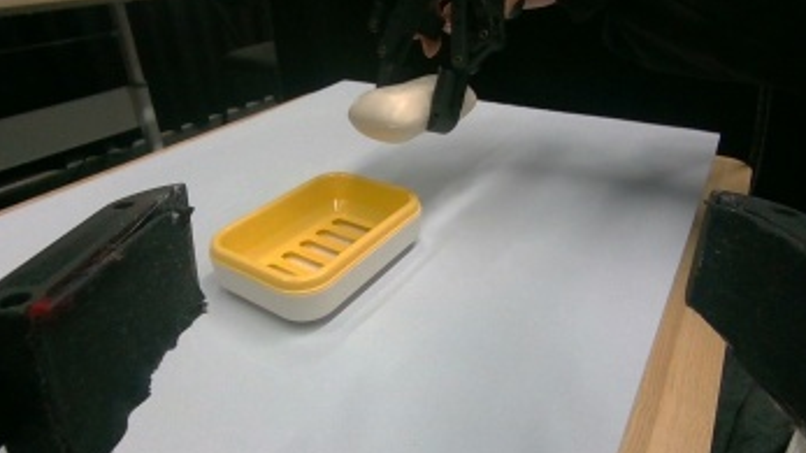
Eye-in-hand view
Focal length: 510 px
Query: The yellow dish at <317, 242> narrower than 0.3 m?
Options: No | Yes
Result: Yes
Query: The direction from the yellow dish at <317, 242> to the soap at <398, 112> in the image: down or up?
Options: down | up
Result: up
